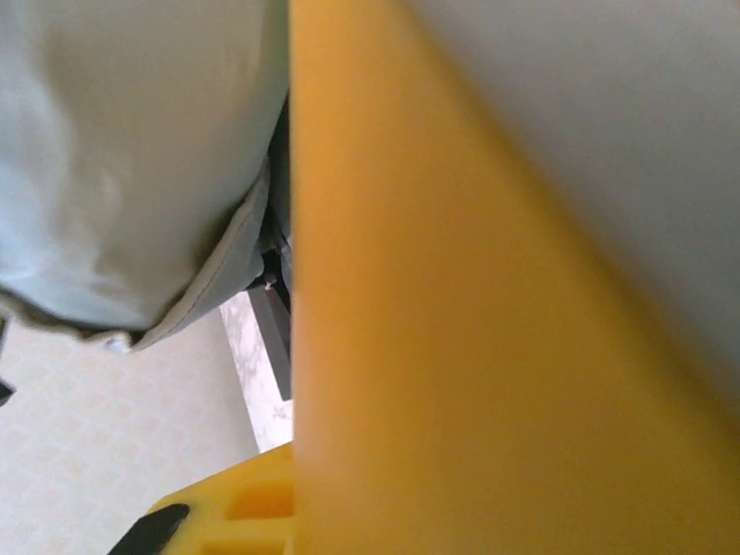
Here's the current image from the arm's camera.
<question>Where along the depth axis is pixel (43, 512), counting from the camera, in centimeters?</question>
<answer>~66 centimeters</answer>
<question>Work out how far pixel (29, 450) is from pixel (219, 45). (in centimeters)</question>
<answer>~78 centimeters</answer>
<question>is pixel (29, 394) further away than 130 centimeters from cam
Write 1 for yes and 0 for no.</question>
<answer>0</answer>
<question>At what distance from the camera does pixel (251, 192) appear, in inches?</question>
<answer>~9 inches</answer>
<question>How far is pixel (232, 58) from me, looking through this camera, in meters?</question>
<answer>~0.17 meters</answer>
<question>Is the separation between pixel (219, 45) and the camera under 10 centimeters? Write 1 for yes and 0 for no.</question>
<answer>0</answer>
